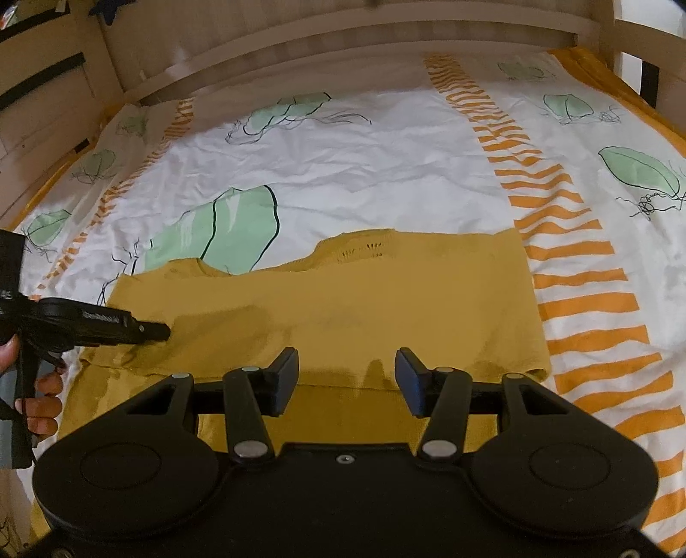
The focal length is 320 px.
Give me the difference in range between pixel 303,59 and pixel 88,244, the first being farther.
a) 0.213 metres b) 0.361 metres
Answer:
b) 0.361 metres
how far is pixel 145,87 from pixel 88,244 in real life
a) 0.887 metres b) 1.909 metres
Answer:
a) 0.887 metres
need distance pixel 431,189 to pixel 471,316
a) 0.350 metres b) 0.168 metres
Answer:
b) 0.168 metres
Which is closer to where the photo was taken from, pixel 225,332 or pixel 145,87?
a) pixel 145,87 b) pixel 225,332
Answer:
b) pixel 225,332
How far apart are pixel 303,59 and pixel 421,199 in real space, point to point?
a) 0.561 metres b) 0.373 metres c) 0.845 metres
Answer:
c) 0.845 metres
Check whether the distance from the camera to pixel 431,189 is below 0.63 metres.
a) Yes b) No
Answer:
a) Yes
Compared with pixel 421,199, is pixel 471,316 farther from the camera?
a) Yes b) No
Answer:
b) No
